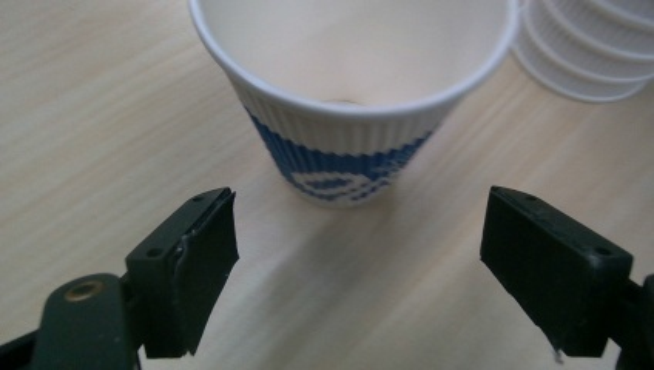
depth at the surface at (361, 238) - 14.7 centimeters
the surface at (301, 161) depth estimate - 10.0 centimeters
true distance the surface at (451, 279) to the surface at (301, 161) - 8.7 centimeters
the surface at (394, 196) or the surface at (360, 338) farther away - the surface at (394, 196)
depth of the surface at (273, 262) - 14.2 centimeters
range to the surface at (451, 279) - 14.1 centimeters
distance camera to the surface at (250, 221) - 14.9 centimeters
